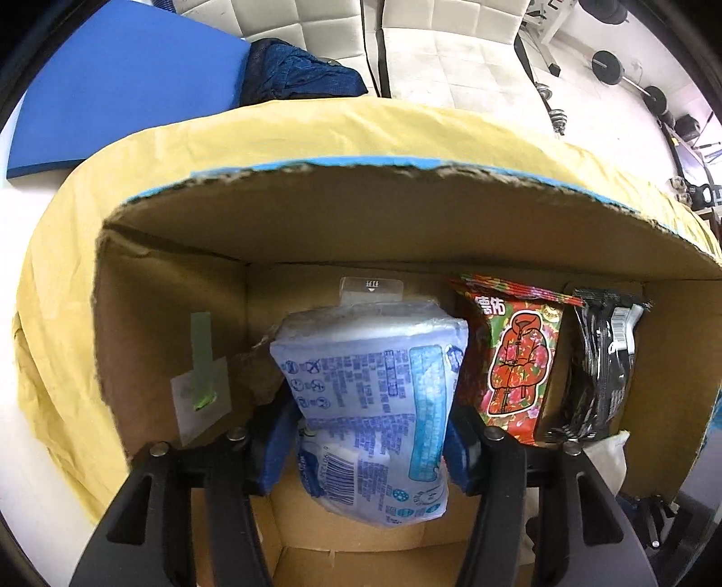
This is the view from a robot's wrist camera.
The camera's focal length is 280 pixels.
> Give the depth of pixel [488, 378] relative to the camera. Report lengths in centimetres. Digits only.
11.8
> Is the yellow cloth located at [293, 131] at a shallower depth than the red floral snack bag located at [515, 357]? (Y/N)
N
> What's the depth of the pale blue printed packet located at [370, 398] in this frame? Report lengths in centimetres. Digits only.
8.3
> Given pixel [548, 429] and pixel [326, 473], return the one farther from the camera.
pixel [548, 429]
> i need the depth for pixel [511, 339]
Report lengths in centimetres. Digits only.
11.9
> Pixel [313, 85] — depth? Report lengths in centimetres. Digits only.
39.1
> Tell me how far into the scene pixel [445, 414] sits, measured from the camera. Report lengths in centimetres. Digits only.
8.1
